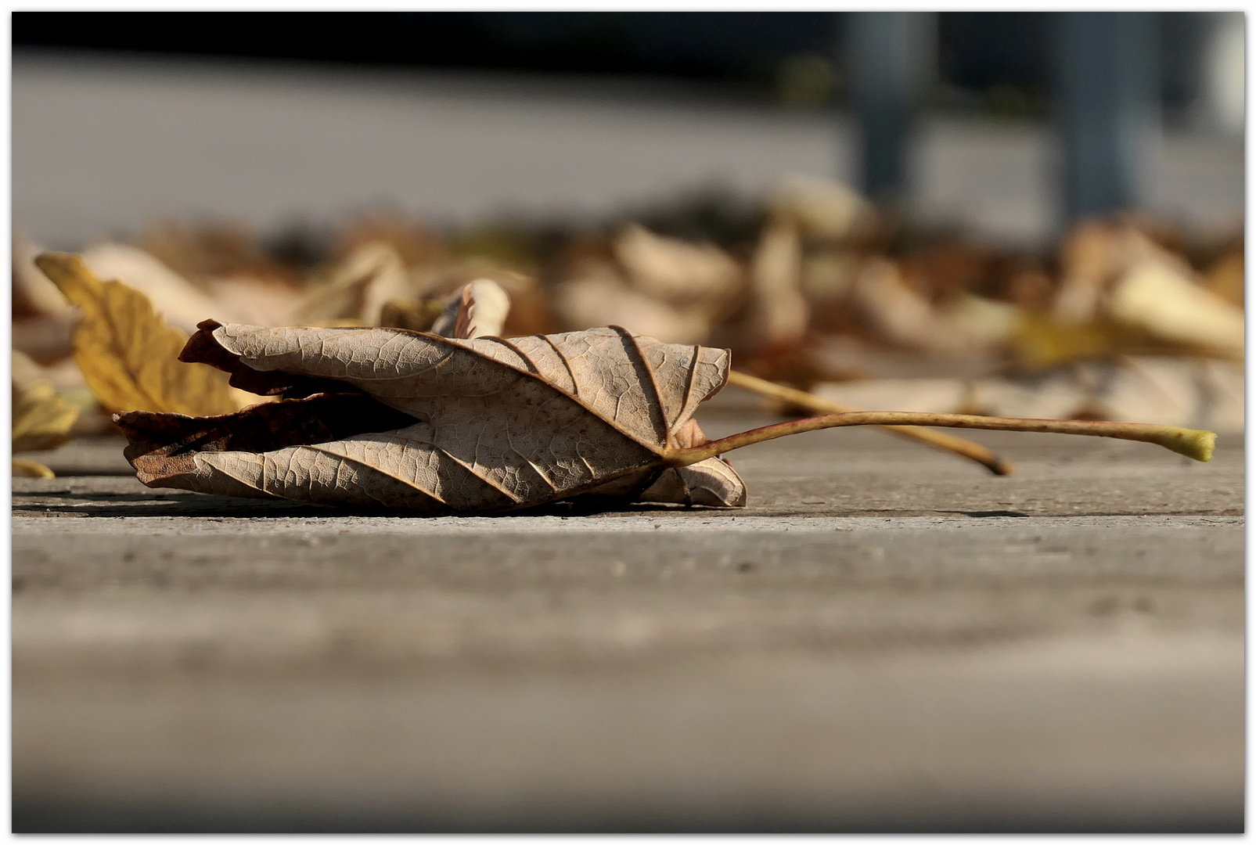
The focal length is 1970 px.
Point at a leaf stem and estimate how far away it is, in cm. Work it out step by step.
Pixel: (1117, 429)
Edges: (664, 456), (1211, 433)
Apparent span = √((1211 - 664)² + (456 - 433)²) = 547 px
Physical span ≈ 7.3 cm
Distance = focal length · physical span / apparent span = 1970 · 7.3 / 547 = 26.3 cm
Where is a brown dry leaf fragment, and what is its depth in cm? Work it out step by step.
Pixel: (448, 422)
Edges: (120, 422), (724, 382)
Apparent span = √((724 - 120)² + (422 - 382)²) = 605 px
Physical span ≈ 7.9 cm
Distance = focal length · physical span / apparent span = 1970 · 7.9 / 605 = 25.7 cm
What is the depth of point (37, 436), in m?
0.30
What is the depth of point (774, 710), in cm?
20.0
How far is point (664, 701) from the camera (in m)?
0.20
